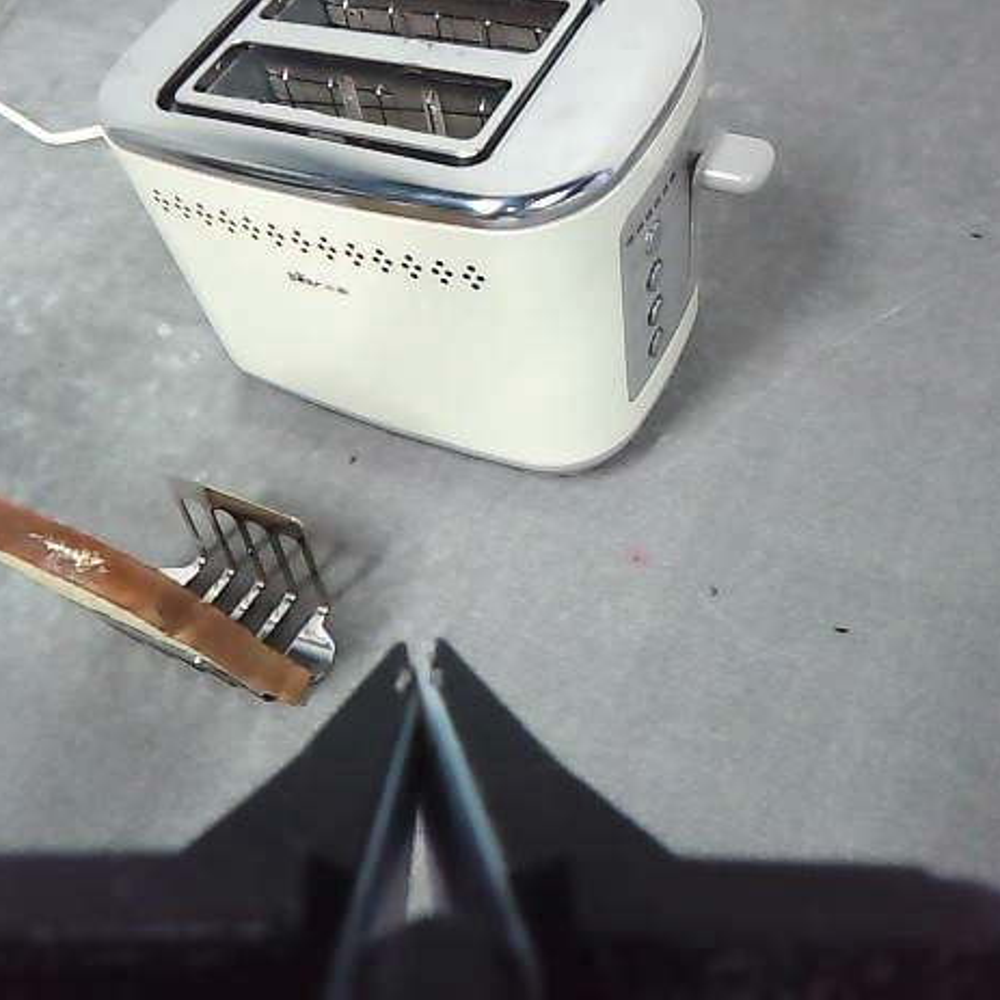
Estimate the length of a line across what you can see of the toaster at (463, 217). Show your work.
Real span ≈ 23.6 cm
Endpoints: (152, 217), (692, 217)
Span in the image = 692 - 152 = 540 px
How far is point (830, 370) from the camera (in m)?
0.484
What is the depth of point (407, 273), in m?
0.378
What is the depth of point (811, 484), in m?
0.451
